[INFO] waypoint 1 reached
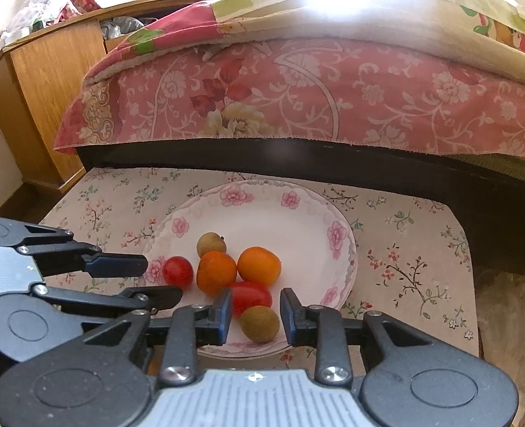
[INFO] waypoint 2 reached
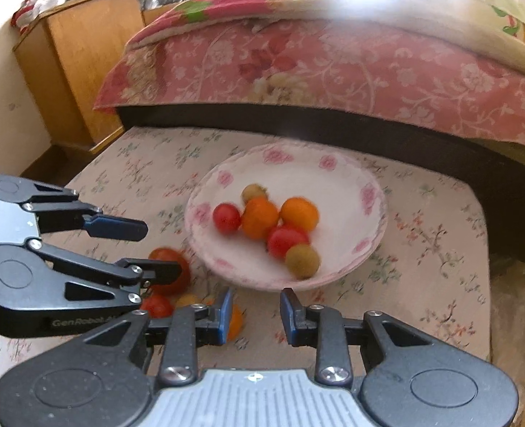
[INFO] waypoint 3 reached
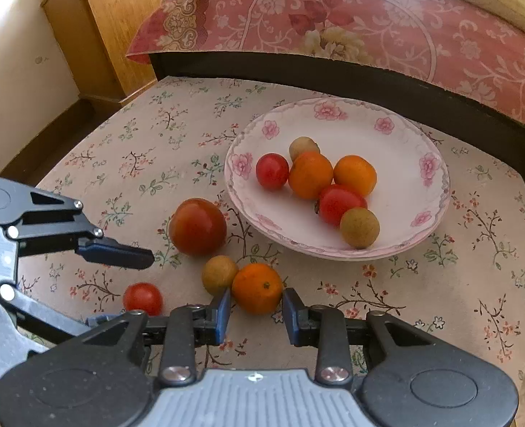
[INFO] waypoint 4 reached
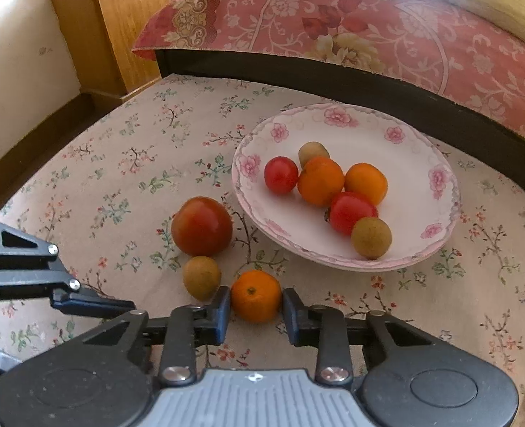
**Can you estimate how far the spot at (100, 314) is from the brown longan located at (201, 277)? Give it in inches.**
2.9 inches

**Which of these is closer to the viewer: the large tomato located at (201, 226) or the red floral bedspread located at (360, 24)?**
The large tomato

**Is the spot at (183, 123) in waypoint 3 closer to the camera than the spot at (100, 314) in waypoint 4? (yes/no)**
No

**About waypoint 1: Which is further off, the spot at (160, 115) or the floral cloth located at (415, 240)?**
The spot at (160, 115)

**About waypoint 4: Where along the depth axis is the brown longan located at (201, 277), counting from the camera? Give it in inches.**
6.4 inches

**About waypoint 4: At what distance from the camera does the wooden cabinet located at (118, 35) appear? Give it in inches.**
23.2 inches

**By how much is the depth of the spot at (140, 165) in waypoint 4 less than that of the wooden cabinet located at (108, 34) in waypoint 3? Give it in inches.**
12.0 inches

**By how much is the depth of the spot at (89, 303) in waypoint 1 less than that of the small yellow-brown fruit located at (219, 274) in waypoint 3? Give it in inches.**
2.5 inches

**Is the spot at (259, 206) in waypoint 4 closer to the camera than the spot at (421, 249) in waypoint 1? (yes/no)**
Yes

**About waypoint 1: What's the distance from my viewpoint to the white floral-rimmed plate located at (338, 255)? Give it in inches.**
8.4 inches

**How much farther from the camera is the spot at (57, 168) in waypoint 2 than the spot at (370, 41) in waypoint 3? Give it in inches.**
29.6 inches

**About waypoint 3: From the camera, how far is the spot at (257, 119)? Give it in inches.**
9.8 inches

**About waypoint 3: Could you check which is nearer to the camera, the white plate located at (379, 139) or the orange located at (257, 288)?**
The orange

